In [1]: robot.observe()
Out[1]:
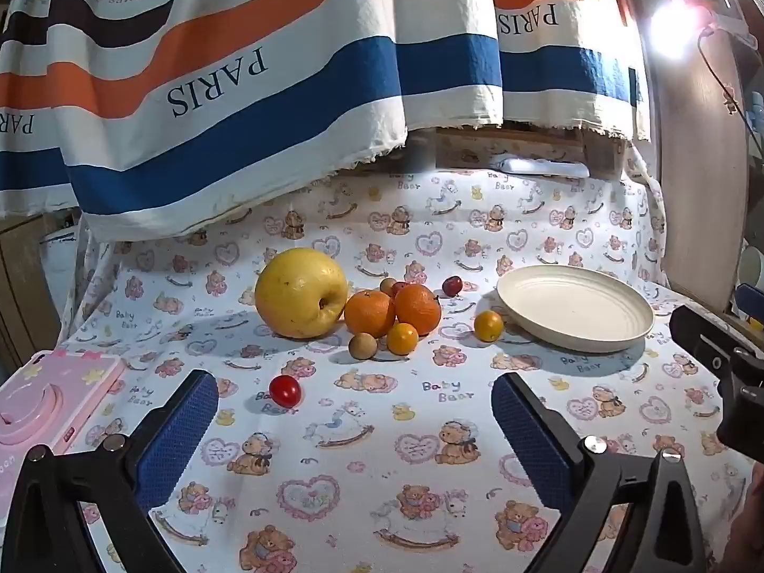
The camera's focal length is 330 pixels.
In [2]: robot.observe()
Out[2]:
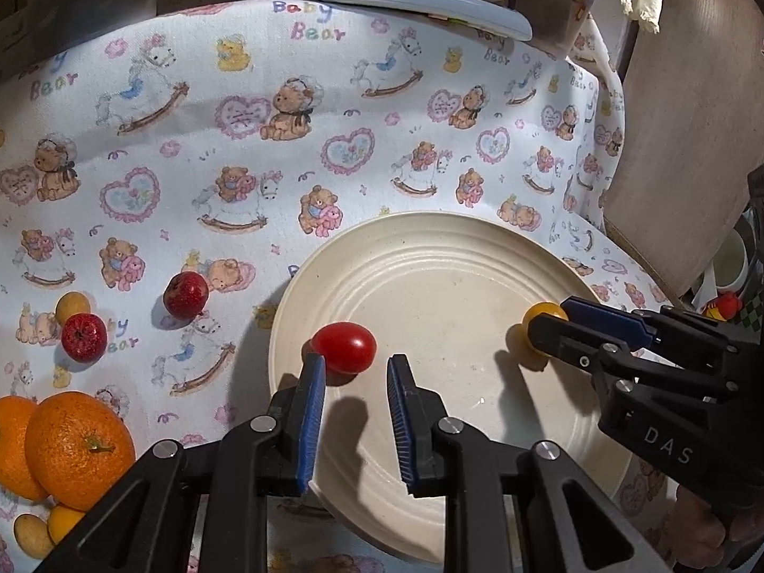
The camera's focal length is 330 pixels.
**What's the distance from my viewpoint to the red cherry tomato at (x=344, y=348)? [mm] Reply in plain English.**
The distance between the lens and the red cherry tomato at (x=344, y=348) is 134 mm.

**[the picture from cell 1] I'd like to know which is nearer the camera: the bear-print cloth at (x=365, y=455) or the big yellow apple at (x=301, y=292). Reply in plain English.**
Measured from the camera, the closer of the bear-print cloth at (x=365, y=455) and the big yellow apple at (x=301, y=292) is the bear-print cloth.

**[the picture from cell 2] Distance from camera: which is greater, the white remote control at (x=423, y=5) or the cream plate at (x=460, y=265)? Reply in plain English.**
In terms of distance to the camera, between the white remote control at (x=423, y=5) and the cream plate at (x=460, y=265) the larger belongs to the cream plate.

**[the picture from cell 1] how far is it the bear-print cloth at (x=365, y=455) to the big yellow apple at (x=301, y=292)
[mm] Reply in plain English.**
The segment joining the bear-print cloth at (x=365, y=455) and the big yellow apple at (x=301, y=292) has a length of 147 mm.

